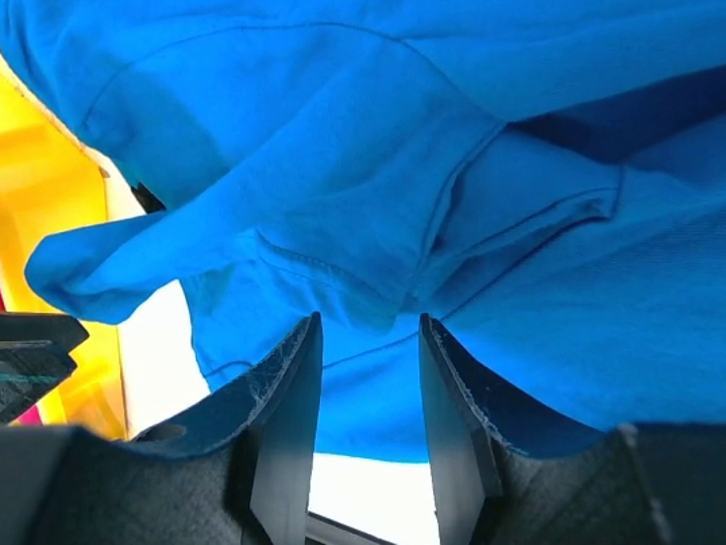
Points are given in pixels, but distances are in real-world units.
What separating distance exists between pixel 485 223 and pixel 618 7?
5.3 centimetres

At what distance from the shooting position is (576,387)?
140mm

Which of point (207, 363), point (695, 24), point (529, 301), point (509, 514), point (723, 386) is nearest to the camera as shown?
point (509, 514)

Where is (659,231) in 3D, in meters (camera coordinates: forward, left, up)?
(0.109, -0.063, 0.009)

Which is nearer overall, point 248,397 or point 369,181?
point 248,397

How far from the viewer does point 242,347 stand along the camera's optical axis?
0.228 metres

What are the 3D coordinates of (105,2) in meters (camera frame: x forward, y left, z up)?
(0.176, 0.087, 0.091)

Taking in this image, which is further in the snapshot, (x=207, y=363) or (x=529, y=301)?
(x=207, y=363)

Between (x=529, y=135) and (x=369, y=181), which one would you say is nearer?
(x=529, y=135)

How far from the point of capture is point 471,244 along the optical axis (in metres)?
0.135

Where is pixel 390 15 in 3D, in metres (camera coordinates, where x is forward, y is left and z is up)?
(0.126, -0.007, 0.062)

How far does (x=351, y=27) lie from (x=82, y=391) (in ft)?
1.194

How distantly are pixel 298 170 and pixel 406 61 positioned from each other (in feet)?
0.136

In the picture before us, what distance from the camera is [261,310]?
0.691 feet

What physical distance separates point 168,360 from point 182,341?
40 millimetres

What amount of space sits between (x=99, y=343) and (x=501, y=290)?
0.323m

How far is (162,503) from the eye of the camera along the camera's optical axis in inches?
1.92

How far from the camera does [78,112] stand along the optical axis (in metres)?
0.203

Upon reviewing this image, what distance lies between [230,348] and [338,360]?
5.6 centimetres

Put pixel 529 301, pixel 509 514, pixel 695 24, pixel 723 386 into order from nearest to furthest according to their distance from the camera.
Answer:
pixel 509 514
pixel 695 24
pixel 723 386
pixel 529 301

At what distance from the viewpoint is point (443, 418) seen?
10.1 cm

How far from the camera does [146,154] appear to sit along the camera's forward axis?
0.712 ft

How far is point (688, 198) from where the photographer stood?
0.316ft
